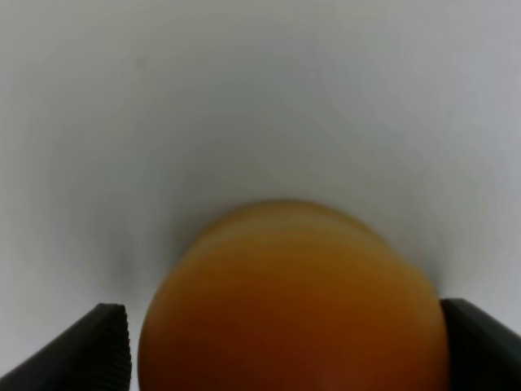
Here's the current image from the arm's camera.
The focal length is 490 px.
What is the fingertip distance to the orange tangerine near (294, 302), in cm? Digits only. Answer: 3.2
